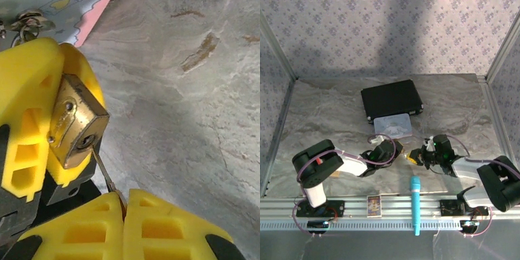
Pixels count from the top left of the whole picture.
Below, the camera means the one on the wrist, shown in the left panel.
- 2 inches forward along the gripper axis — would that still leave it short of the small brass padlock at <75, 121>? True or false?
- false
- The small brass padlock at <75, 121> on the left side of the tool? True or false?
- true
